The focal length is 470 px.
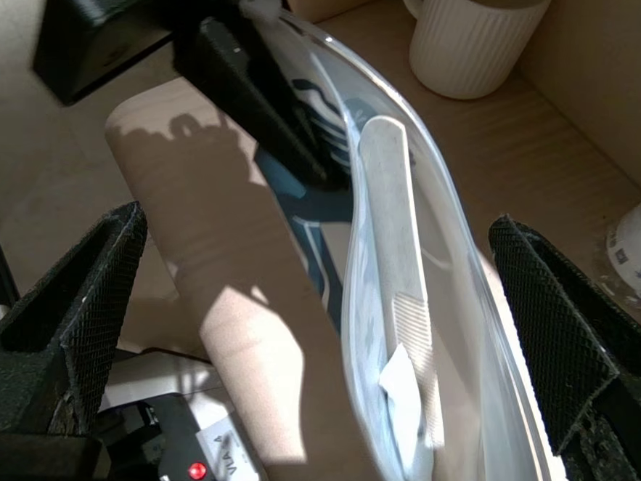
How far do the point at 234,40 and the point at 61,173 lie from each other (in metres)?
1.277

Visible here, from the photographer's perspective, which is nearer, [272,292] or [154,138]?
[272,292]

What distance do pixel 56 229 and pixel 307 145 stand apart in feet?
3.930

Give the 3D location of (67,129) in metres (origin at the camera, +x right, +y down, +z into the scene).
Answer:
(-0.722, -0.317, 1.272)

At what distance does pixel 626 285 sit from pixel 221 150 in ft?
1.035

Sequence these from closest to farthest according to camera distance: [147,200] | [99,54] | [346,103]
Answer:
[99,54] < [346,103] < [147,200]

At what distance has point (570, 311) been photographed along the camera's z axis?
9.1 cm

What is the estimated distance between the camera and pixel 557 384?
94 mm

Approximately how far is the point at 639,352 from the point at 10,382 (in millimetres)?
101

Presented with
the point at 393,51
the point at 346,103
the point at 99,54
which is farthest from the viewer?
the point at 393,51

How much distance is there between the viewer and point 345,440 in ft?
0.990

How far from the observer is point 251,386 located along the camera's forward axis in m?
0.316

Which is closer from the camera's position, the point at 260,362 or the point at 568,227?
the point at 260,362

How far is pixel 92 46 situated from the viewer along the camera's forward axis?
11.1 cm

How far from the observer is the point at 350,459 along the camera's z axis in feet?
0.974

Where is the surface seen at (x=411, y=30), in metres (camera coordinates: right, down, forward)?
(0.088, -0.206, 0.467)

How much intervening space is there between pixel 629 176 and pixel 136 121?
1.380ft

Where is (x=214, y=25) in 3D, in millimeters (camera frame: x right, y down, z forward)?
(-32, -65, 138)

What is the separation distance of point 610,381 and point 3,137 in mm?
1549

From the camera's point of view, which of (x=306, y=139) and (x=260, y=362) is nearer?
(x=306, y=139)

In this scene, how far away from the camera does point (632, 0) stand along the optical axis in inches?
13.08

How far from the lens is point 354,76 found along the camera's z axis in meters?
0.142

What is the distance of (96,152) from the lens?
1.244 metres
